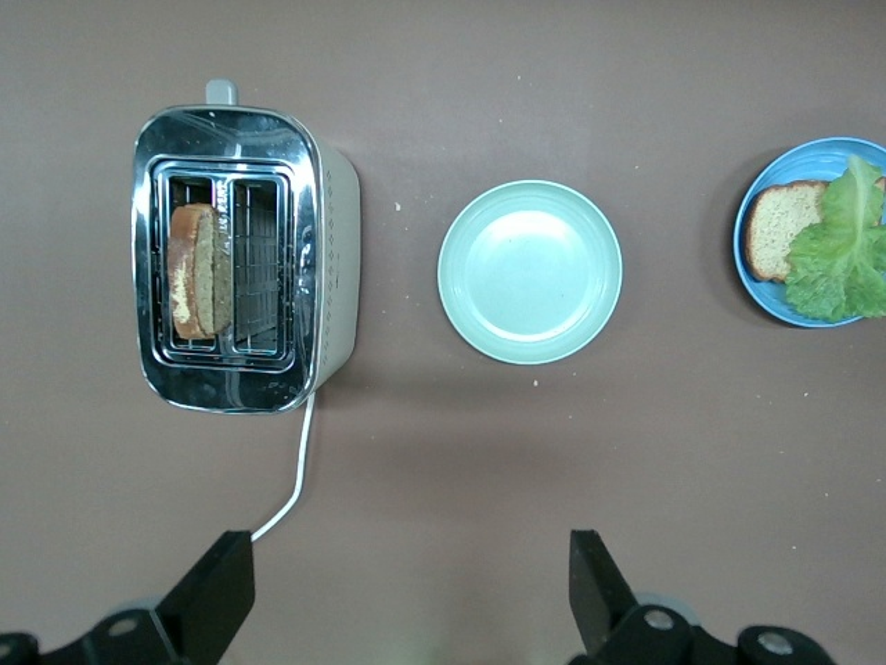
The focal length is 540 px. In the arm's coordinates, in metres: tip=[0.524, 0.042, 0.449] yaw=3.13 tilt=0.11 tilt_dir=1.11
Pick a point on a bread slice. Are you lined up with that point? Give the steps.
Bread slice: pixel (198, 262)
Spot straight below the gripper: (457, 320)
Error right in the picture: about -0.184 m
Error up in the picture: about 0.077 m
Picture right, in the arm's axes = (cos(yaw), sin(yaw)) = (cos(3.13), sin(3.13)) = (-1.000, 0.012)
Picture up, in the arm's axes = (-sin(yaw), cos(yaw)) = (-0.012, -1.000)
Move = error right * picture right + error up * picture up = -0.184 * (-1.000, 0.012) + 0.077 * (-0.012, -1.000) = (0.183, -0.079) m
Goal = tip + move = (0.524, 0.042) + (0.183, -0.079) = (0.707, -0.037) m
Length of the move = sqrt(0.183^2 + (-0.079)^2) = 0.199 m
Lined up (within 0.02 m)? 0.199 >= 0.02, so no
